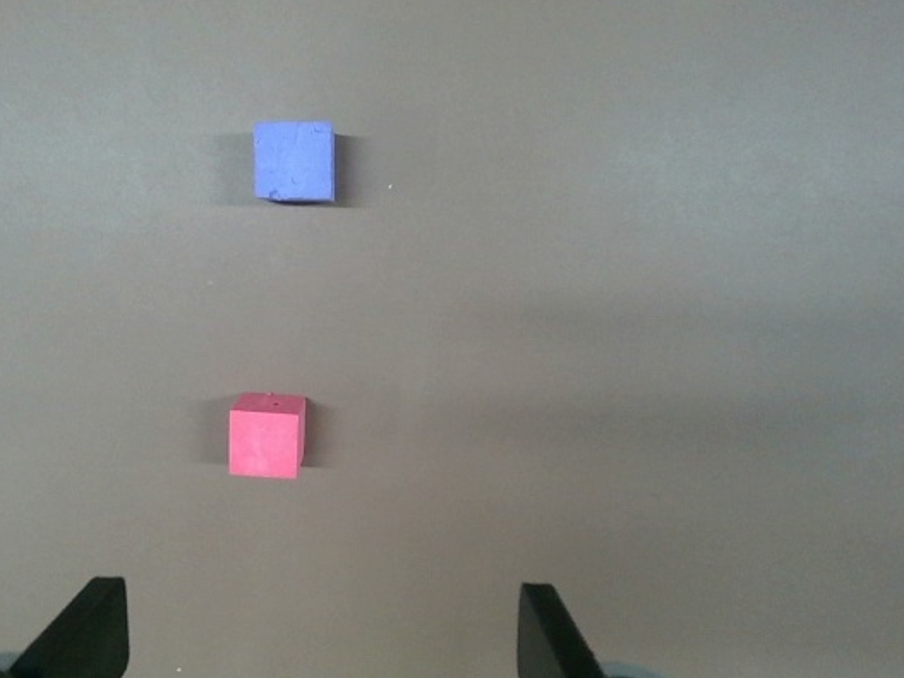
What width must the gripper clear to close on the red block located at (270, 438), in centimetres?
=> About 6.6 cm.
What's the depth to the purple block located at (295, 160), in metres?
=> It's about 0.526 m away.
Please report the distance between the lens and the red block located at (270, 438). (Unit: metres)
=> The red block located at (270, 438) sits about 0.575 m away.
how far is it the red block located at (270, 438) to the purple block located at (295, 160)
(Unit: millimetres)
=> Approximately 232 mm.
